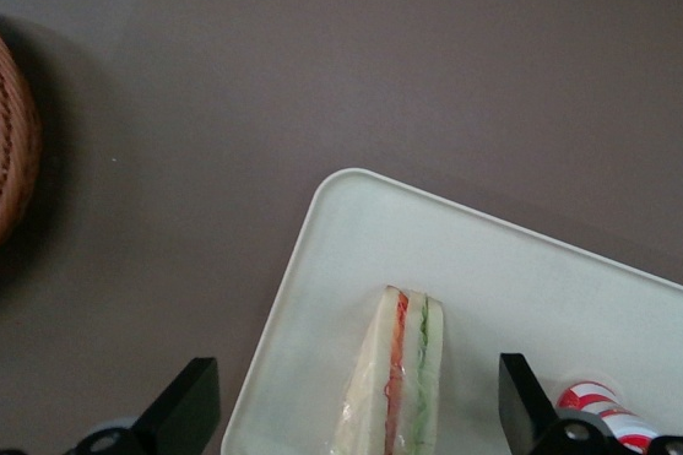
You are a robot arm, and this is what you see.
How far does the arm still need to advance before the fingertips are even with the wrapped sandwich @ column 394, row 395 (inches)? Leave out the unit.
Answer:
4.9
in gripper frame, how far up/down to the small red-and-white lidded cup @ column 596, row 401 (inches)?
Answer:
4.7 down
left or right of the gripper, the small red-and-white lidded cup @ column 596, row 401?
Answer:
right
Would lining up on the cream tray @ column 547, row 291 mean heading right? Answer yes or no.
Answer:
Yes
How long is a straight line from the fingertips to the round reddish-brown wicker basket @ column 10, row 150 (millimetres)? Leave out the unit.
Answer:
323
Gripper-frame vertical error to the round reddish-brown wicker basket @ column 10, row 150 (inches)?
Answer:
1.9 up
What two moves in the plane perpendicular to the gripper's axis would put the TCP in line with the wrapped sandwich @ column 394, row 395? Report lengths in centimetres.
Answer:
1.5 right; 10.2 down
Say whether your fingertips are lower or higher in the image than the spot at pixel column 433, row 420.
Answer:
Higher
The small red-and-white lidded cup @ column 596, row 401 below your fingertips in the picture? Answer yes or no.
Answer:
Yes
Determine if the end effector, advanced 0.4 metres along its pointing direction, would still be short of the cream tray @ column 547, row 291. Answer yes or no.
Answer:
No
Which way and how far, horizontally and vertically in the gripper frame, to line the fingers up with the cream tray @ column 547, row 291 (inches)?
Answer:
5.3 right; 2.4 down
